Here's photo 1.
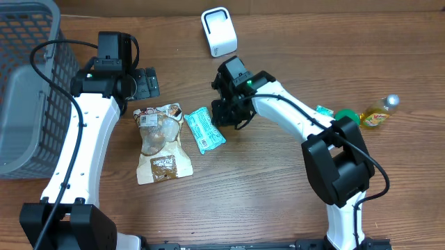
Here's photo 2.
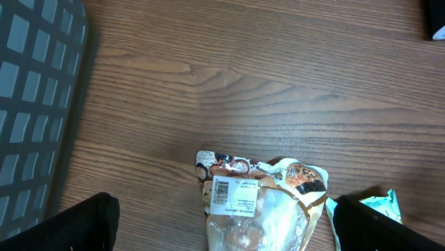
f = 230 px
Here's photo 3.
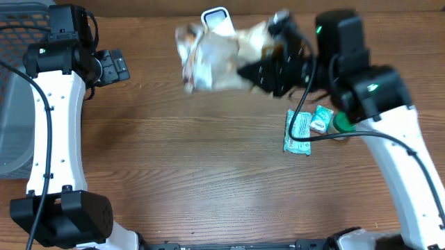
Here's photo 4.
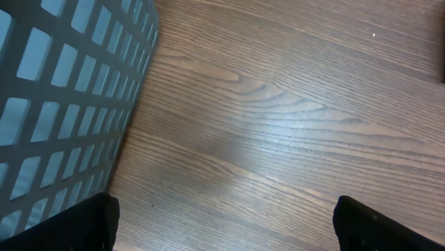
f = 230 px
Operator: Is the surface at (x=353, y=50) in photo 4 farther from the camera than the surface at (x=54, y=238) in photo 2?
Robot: yep
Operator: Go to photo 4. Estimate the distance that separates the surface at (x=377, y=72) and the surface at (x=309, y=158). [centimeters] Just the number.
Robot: 16.0
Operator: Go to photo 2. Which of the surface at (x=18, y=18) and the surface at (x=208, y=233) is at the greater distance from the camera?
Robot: surface at (x=208, y=233)
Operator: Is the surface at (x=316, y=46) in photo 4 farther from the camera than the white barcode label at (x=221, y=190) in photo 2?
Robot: yep
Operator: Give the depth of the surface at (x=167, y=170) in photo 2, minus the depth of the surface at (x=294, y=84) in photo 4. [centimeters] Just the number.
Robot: -4.6
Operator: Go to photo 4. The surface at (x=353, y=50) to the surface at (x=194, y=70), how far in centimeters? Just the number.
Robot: 23.1
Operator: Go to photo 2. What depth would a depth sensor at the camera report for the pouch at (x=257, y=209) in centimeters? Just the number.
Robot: 24.7
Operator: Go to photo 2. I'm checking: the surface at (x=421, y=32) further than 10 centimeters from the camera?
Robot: yep
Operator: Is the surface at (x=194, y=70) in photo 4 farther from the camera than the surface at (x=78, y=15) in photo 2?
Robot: yep
